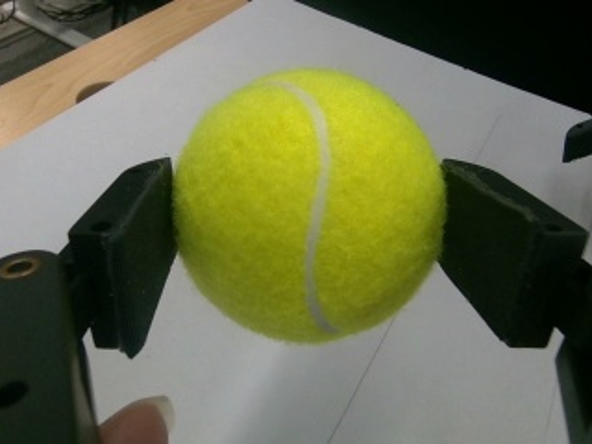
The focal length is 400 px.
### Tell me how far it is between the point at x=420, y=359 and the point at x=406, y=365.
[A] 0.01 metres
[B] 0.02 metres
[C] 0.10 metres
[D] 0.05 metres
A

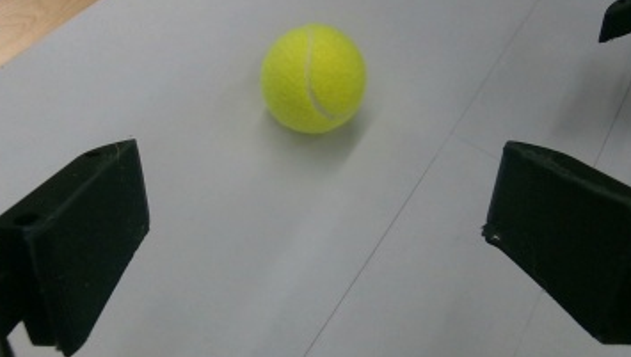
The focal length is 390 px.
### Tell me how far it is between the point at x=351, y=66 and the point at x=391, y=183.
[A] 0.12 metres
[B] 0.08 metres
B

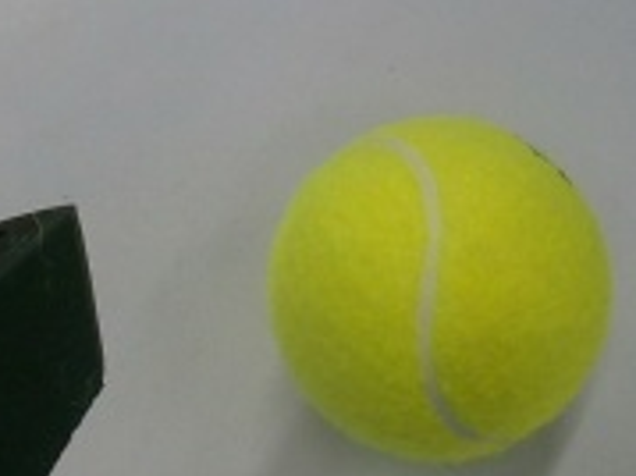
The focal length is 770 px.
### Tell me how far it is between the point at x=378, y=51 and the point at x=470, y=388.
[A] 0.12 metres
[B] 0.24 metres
A

